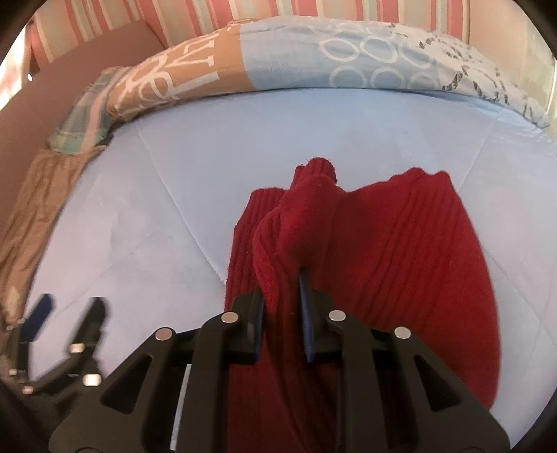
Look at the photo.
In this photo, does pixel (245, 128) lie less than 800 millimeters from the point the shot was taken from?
Yes.
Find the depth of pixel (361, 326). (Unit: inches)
Roughly 3 inches.
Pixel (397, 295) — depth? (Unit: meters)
Roughly 0.11 meters.
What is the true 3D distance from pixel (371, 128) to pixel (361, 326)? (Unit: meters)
Roughly 0.35 meters.
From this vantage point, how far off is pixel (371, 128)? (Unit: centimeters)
Roughly 32 centimeters.
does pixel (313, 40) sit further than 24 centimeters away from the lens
Yes.
